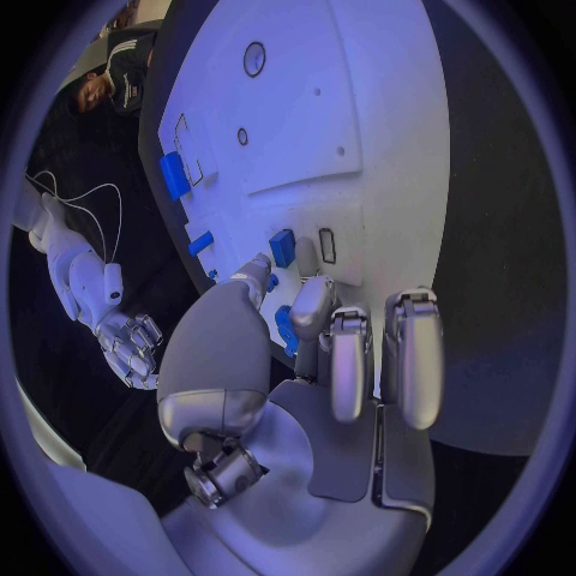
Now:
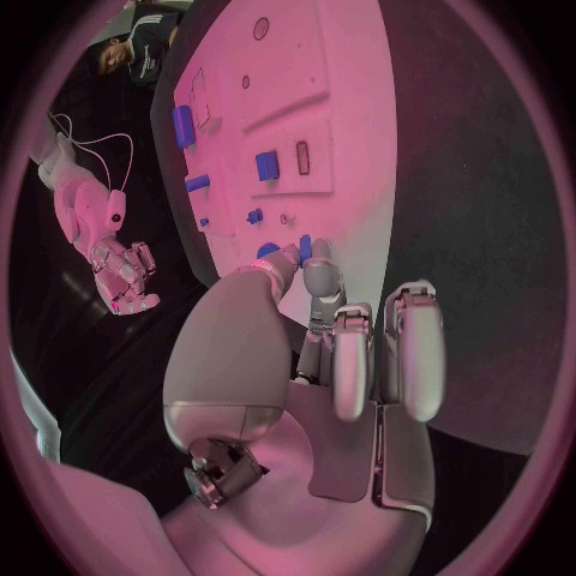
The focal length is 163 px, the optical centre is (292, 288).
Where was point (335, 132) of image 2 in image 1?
[368, 221]
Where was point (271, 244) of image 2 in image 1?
[287, 306]
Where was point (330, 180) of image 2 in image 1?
[360, 273]
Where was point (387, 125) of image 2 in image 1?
[432, 223]
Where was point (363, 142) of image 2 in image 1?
[401, 238]
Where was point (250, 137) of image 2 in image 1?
[256, 202]
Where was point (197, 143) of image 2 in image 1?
[193, 192]
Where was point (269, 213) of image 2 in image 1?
[286, 282]
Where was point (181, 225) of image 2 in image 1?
[187, 260]
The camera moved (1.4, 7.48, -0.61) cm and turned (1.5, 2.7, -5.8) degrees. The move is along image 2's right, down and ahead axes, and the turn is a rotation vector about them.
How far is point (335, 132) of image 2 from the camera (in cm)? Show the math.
Same point in image 1: (368, 221)
Lens distortion: too large to triangulate
Depth ≈ 10.9 cm
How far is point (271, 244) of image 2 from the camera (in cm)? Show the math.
Same point in image 1: (287, 306)
Lens distortion: too large to triangulate
Depth ≈ 21.7 cm
